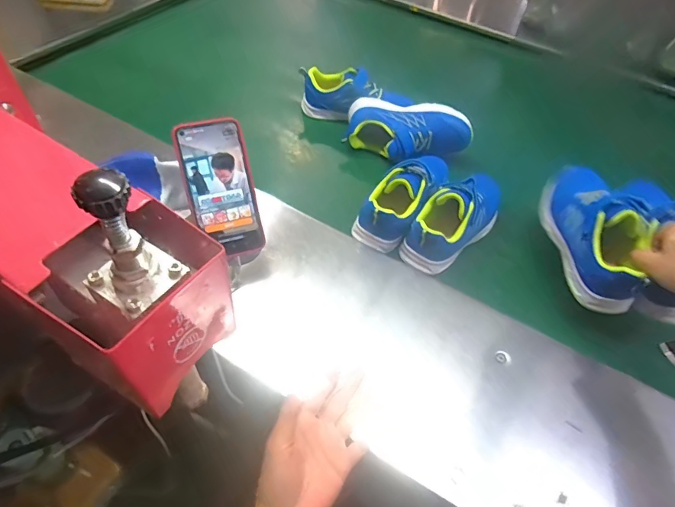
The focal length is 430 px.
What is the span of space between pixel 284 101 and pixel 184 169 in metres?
0.413

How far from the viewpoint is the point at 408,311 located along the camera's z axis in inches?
21.76

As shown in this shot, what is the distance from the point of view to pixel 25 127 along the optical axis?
0.252 meters

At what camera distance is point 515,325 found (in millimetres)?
531

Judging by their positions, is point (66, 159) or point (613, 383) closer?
point (66, 159)

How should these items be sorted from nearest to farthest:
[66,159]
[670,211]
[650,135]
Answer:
[66,159] → [670,211] → [650,135]

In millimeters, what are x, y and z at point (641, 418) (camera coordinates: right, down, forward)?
(336, 182, 471)

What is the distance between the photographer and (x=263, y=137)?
0.787m

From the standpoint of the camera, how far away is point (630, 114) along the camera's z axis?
969mm

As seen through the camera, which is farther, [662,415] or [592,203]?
[592,203]

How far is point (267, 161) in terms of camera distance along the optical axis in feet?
2.506

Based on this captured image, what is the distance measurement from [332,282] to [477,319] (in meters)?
0.191

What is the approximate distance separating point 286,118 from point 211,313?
0.645 meters

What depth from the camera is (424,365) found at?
0.522m

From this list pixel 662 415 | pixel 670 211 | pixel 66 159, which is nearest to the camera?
pixel 66 159

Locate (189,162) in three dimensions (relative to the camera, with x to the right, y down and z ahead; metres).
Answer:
(-0.170, -0.105, 0.492)

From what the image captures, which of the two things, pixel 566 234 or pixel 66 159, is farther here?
pixel 566 234

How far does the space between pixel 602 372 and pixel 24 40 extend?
1759 millimetres

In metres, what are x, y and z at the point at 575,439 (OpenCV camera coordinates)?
(0.253, 0.198, 0.455)

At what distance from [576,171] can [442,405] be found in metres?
0.379

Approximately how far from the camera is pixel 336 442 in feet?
1.385

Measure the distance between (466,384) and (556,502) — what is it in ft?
0.452

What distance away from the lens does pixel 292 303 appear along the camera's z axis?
0.556 metres
